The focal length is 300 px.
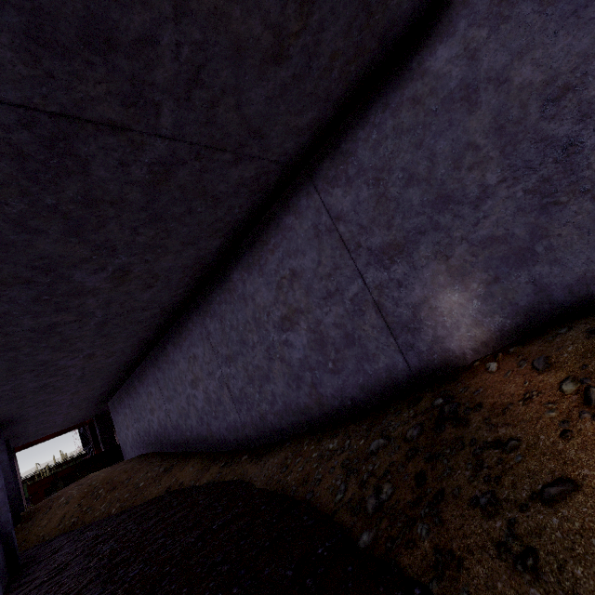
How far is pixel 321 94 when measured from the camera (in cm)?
288

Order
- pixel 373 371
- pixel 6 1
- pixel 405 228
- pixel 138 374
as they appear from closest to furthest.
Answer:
pixel 6 1 < pixel 405 228 < pixel 373 371 < pixel 138 374

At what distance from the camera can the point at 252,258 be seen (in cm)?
490

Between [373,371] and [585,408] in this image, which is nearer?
[585,408]

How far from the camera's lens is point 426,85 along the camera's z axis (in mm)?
2725

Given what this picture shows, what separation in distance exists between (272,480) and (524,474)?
130 inches

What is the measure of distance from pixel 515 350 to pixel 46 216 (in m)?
4.31

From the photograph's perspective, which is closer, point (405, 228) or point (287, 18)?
point (287, 18)

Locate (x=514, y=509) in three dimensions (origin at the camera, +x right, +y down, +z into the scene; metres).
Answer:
(1.05, 1.02, 1.43)

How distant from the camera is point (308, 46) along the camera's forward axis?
7.84 ft

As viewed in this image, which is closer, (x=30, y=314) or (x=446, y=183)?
(x=446, y=183)

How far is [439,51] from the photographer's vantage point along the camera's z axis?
2.61m

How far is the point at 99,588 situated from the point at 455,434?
4128 millimetres

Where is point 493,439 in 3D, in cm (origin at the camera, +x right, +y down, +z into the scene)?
(123, 89, 187)

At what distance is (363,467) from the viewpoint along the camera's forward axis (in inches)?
109

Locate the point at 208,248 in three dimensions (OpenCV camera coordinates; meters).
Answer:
(-1.41, -0.78, 4.73)

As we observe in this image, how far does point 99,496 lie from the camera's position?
8039mm

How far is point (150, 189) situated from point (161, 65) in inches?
49.2

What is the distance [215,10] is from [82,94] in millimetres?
1045

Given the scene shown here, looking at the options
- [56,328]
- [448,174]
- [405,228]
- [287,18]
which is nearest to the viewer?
[287,18]

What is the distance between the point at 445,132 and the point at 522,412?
2.35 metres

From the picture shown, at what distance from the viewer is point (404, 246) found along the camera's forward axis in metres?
3.10

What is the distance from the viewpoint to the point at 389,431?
2906 millimetres
